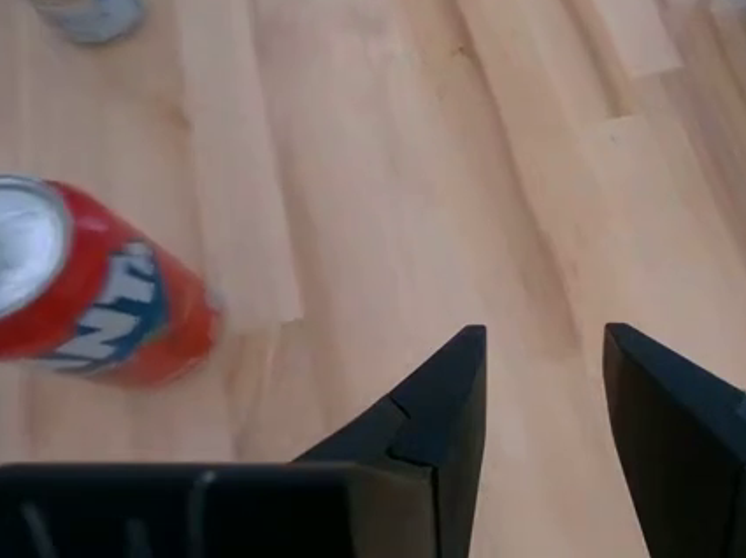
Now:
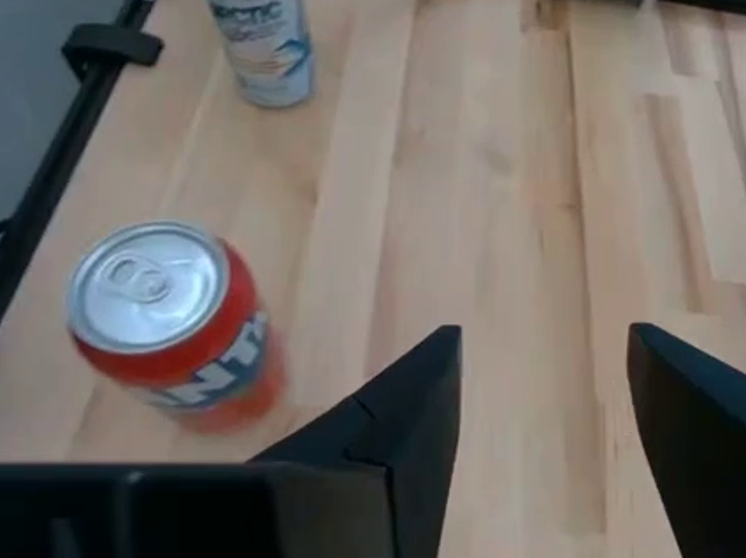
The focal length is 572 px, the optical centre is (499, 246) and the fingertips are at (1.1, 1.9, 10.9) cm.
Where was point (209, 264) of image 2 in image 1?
[46, 208]
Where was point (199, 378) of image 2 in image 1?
[88, 328]
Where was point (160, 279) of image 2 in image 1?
out of view
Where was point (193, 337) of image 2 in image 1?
[52, 287]
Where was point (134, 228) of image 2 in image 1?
out of view
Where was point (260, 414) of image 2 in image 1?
[202, 353]
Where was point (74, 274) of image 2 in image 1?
out of view
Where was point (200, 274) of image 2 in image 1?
[40, 222]
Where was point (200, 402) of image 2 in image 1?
[113, 355]
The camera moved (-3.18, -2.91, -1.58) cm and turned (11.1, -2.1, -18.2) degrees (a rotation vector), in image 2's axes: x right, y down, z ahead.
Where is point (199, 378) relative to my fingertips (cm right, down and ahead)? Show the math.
Same point in image 1: (88, 328)
Lens distortion: small
With the camera's turn undone = (88, 328) rotated by (-11.1, 2.1, 18.2) degrees = (87, 308)
Parallax in x = 87 - 199 = -112 px
Pixels from centre = 87 - 499 = -412 px
Depth = (focal length * move right - pixels from centre * move ahead) / parallax = (572 * (-3.18) - (-412) * (-1.58)) / (-112) = (-1818.96 - 650.96) / (-112) = -2469.92 / (-112) = 22.1 cm
Right of the camera = (x - centre x) * depth / focal length = (199 - 499) * 22.1 / 572 = -11.6 cm
Down from the camera = (y - centre y) * depth / focal length = (378 - 246) * 22.1 / 572 = 5.1 cm
From the fingertips = (right, down, depth) - fingertips = (-11.6, 5.1, 22.1) - (1.1, 1.9, 10.9) = (-12.7, 3.2, 11.2) cm
If I closed now, would that point be between the fingertips? no
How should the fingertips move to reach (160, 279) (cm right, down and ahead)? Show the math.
Same point in image 1: out of view, so can't triangulate
Depth by eye ~ 21.0 cm
Right of the camera ~ -12.6 cm
Down from the camera ~ 1.2 cm
From the fingertips = (right, down, depth) - fingertips = (-12.6, 1.2, 21.0) - (1.1, 1.9, 10.9) = (-13.7, -0.7, 10.1) cm
If I closed now, would that point be between the fingertips? no
